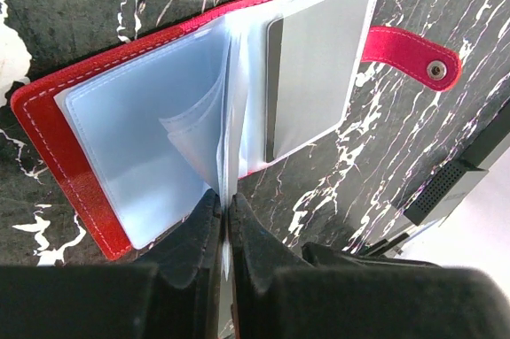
how far do the fingers have to go forward to get to the strap
Use inches. No need to be exact.
=> Around 3 in forward.
From the wrist camera, does the grey credit card show up left or right of the gripper?
=> Right.
Is the gripper currently to the right of the strap, so that it must move left? Reply YES or NO.
=> NO
